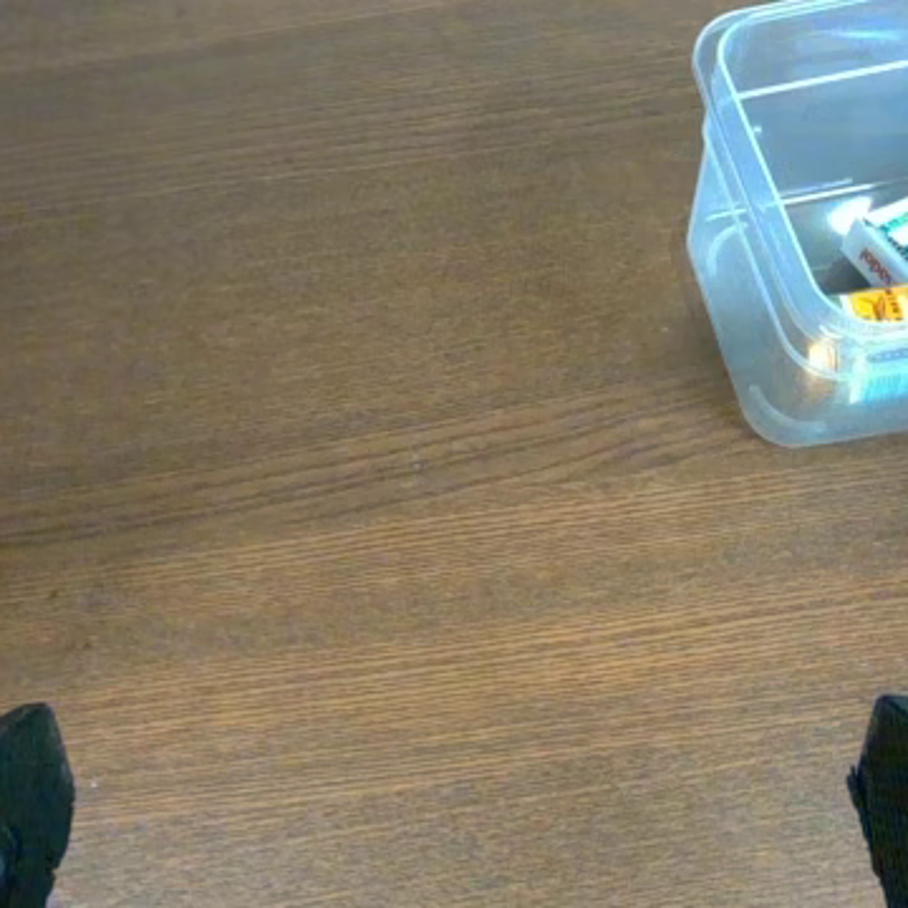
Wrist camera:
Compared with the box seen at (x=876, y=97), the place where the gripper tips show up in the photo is lower.
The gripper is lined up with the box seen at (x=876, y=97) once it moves 6.1 inches to the right and 2.3 inches up.
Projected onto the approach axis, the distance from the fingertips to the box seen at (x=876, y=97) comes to 10.6 inches.
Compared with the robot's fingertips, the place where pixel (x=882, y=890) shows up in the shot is lower.
